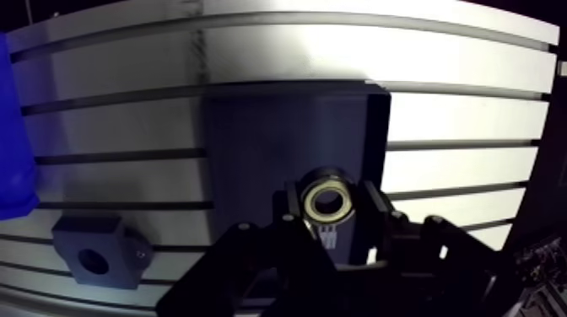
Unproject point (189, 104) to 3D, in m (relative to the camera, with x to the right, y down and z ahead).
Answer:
(-0.060, -0.042, 0.232)

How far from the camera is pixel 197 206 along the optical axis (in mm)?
278

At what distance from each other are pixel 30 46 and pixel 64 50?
0.04 m

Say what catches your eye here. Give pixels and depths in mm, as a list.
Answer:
- housing [95, 258]: 278 mm
- black tray [252, 135]: 240 mm
- bearing [327, 185]: 173 mm

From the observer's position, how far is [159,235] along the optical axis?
0.29 metres

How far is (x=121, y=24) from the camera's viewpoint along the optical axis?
7.95 inches

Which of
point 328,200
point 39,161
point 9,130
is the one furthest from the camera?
point 39,161

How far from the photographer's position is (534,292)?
1453 millimetres

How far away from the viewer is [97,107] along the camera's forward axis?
0.23 metres

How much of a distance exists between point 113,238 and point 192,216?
0.250 feet

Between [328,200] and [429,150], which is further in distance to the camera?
[429,150]

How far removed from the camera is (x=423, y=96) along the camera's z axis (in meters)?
0.23

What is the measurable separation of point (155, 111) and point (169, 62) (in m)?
0.04

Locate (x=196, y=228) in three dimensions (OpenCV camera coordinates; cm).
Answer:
(-6.8, 6.0, 28.3)

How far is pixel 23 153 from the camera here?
22.9 centimetres

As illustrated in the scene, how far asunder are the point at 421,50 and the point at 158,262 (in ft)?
1.01

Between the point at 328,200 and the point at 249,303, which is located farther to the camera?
the point at 249,303

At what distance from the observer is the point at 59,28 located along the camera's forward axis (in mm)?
198
